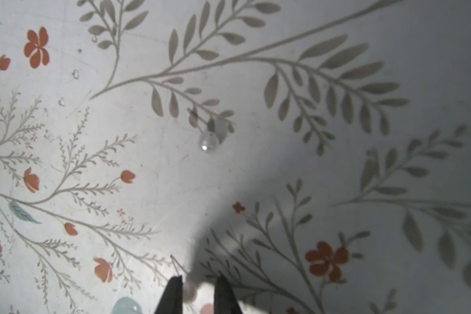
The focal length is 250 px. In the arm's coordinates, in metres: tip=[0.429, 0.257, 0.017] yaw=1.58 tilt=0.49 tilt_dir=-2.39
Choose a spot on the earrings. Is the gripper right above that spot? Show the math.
Earrings: pixel (189, 291)
Going straight down, the gripper lands at: (206, 283)
Error right in the image ~ -0.008 m
Error up in the image ~ -0.005 m
Image right, in the arm's axes = (cos(yaw), sin(yaw)) = (cos(1.58), sin(1.58)) = (-0.009, 1.000)
Image up, in the arm's axes = (-sin(yaw), cos(yaw)) = (-1.000, -0.009)
Move = error right * image right + error up * image up = -0.008 * (-0.009, 1.000) + (-0.005) * (-1.000, -0.009) = (0.005, -0.008) m
Goal = tip + move = (0.429, 0.257) + (0.005, -0.008) = (0.434, 0.249) m
Length of the move = sqrt(0.005**2 + (-0.008)**2) = 0.009 m
Lined up (within 0.02 m)? 0.009 < 0.02, so yes
